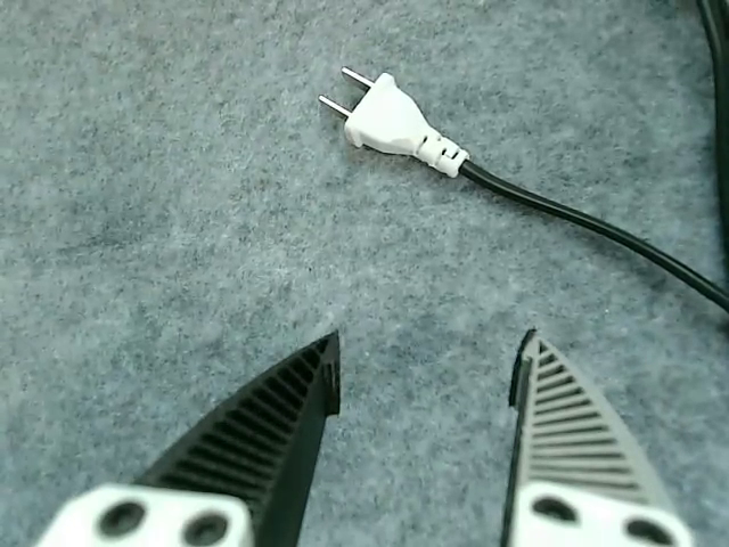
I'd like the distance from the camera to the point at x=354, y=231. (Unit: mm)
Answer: 168mm
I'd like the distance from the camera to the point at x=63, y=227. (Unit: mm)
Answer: 192mm
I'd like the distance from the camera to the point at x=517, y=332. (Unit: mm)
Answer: 150mm
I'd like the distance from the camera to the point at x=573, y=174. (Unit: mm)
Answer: 158mm
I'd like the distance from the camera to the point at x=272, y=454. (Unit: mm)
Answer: 91mm
